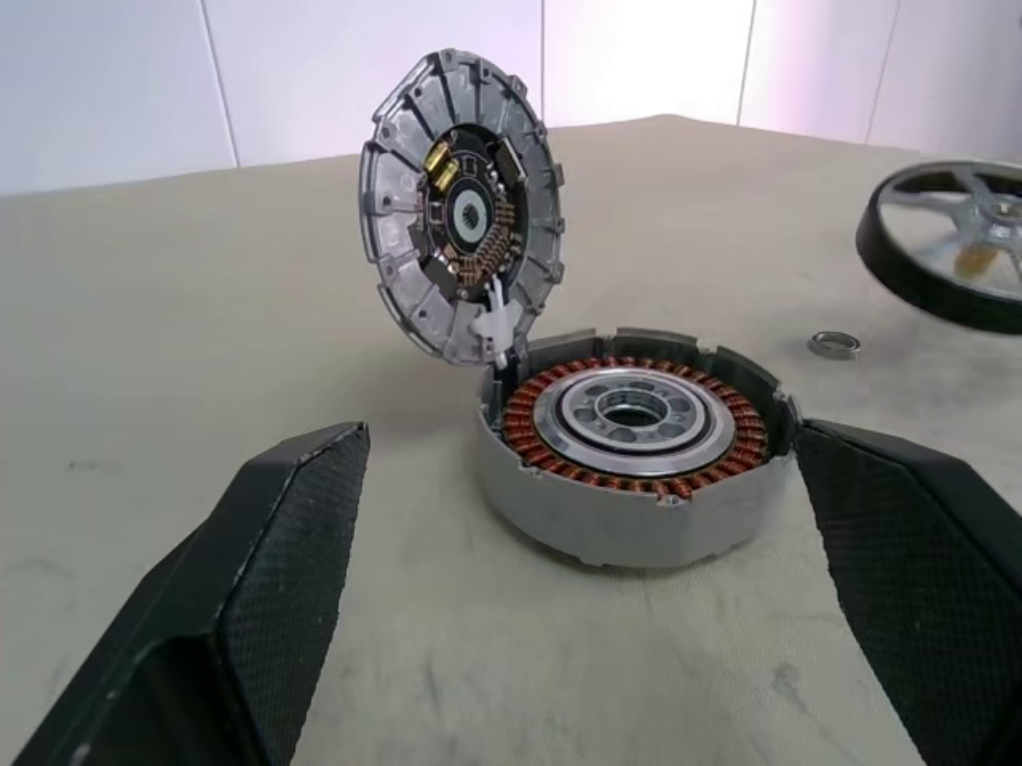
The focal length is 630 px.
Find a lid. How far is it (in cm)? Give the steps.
Pixel: (459, 176)
Edges: (461, 51), (461, 363)
Span in pixels = 363 - 51 = 312 px
Real span: about 7.9 cm
Depth = focal length * real span / span in pixels = 630 * 7.9 / 312 = 16.0 cm
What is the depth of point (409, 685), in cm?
12.5
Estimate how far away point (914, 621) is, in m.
0.072
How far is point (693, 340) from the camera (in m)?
0.197
